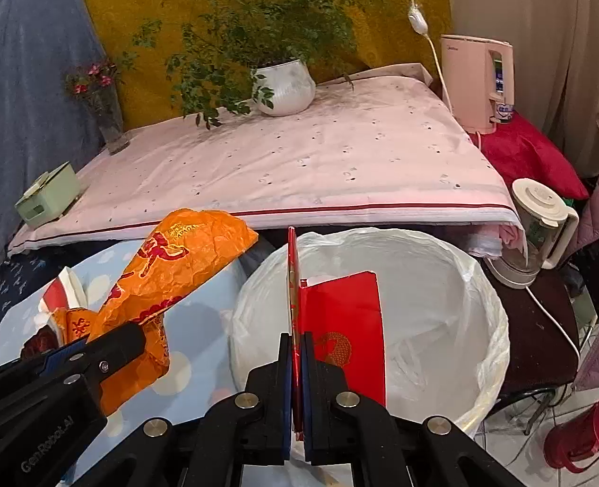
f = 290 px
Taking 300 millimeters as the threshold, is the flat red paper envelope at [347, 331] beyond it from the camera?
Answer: No.
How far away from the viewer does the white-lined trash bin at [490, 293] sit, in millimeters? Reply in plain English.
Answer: That's 230 millimeters.
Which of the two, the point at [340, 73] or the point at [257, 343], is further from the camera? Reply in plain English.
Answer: It would be the point at [340, 73].
